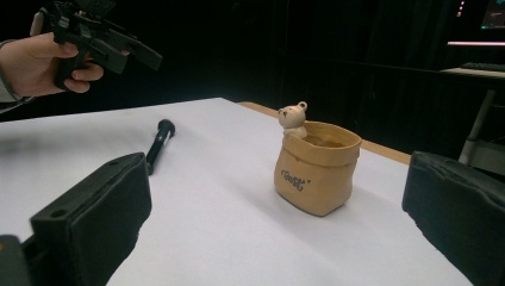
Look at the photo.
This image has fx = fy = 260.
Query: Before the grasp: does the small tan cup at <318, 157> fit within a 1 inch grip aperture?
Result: No
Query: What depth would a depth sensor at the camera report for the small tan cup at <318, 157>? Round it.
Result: The z-distance from the camera to the small tan cup at <318, 157> is 9 inches.
